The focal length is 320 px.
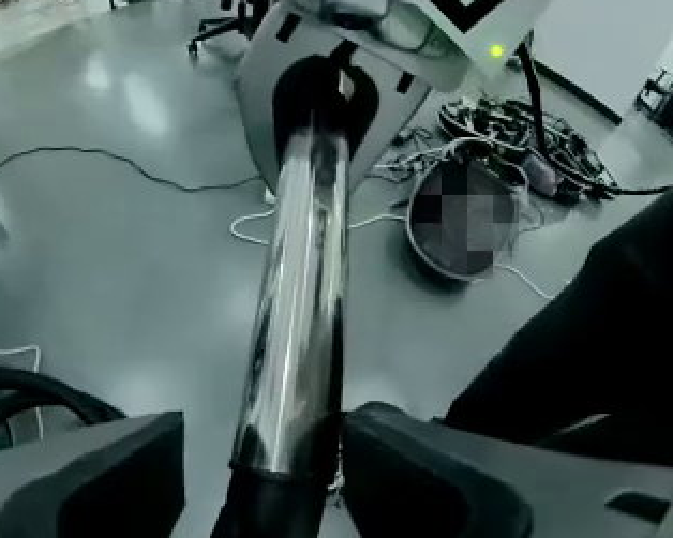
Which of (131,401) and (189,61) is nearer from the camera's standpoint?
(131,401)

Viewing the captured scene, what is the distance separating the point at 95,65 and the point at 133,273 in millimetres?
1599

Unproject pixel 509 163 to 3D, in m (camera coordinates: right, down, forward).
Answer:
(0.754, -0.438, 1.338)

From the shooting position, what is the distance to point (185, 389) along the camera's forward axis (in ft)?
2.125

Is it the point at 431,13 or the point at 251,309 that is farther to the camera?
the point at 251,309

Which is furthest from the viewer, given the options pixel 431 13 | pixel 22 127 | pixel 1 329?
pixel 22 127

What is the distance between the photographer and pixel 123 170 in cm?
95.3

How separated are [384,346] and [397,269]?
10.05 inches

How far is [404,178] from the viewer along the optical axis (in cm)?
123.2

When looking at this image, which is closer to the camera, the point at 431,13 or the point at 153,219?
the point at 431,13

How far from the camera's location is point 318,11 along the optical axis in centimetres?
13.8

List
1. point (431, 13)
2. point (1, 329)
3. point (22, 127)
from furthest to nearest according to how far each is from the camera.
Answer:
point (22, 127) > point (1, 329) > point (431, 13)

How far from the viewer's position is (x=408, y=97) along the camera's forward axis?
17.9 cm

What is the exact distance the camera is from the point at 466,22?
136 mm

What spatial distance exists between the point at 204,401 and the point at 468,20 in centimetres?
74.5

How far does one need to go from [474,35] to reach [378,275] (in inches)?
32.56

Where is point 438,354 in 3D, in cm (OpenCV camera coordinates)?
(27.2, 22.4, 85.8)

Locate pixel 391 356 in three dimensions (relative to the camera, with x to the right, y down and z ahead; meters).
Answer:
(0.141, 0.221, 0.822)

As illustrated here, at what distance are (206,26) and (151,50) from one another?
418 mm

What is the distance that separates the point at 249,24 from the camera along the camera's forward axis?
1.468 metres

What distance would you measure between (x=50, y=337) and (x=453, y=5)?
3.114ft

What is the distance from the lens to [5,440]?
379 millimetres

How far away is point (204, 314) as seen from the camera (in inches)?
29.84
